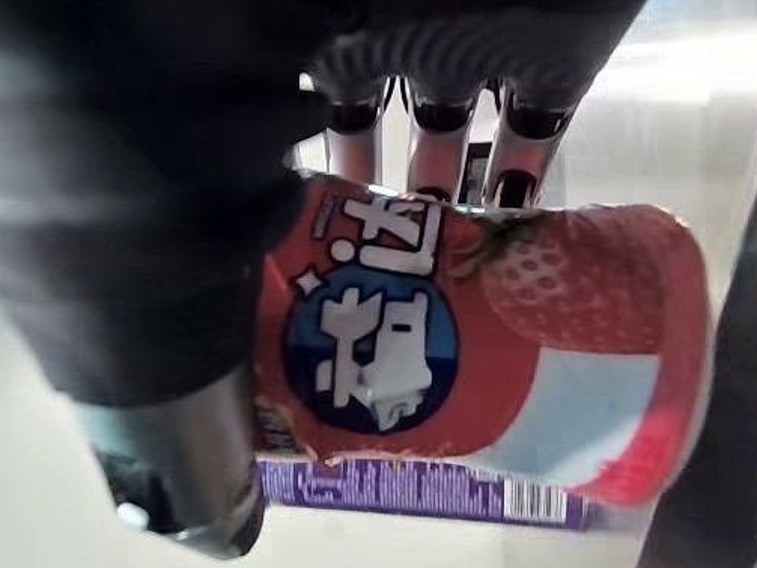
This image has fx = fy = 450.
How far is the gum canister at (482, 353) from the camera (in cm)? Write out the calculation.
Real size ≈ 4.9 cm
Edges: (471, 465), (496, 213)
Size in pixels = √((496 − 471)² + (465 − 213)²) = 253 px
Depth = focal length × real size / size in pixels = 450 × 4.9 / 253 = 8.7 cm
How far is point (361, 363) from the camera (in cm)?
8.2
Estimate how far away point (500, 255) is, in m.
0.09
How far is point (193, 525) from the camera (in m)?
0.08
